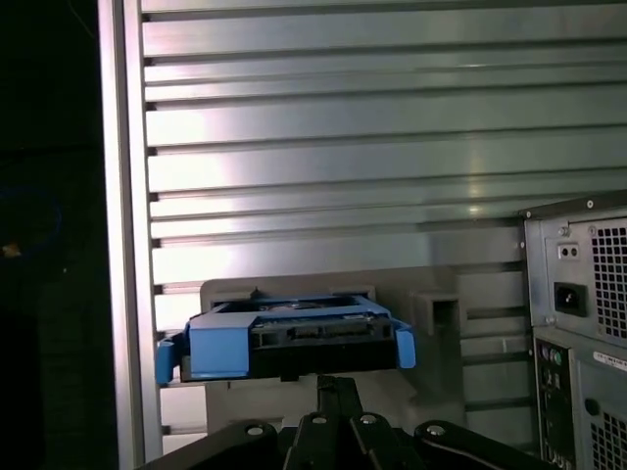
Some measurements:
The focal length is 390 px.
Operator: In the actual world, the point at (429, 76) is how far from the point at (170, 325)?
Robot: about 12.3 inches
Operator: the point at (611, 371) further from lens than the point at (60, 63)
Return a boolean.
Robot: false
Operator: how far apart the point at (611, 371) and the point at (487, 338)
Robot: about 3.9 inches
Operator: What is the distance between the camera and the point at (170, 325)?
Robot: about 12.9 inches
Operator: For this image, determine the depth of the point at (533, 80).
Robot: about 13.6 inches
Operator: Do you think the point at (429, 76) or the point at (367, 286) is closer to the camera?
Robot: the point at (367, 286)
